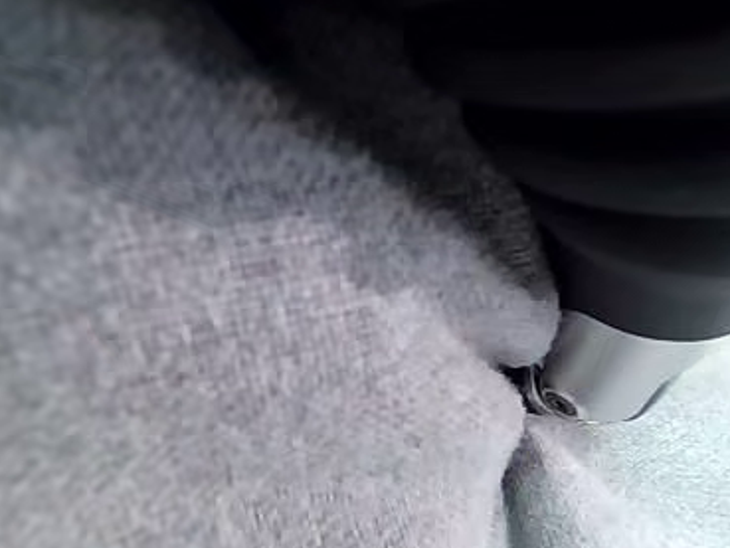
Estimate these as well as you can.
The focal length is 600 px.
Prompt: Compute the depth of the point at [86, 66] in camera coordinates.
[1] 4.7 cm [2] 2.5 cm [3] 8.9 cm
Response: 3

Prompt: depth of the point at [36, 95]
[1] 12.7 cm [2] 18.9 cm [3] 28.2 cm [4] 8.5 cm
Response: 4

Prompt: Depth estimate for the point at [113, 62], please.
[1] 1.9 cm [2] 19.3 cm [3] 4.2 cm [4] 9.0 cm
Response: 4

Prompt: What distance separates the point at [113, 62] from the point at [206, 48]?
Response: 1.4 cm

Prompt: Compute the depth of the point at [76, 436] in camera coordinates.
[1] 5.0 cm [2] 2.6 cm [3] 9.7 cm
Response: 3

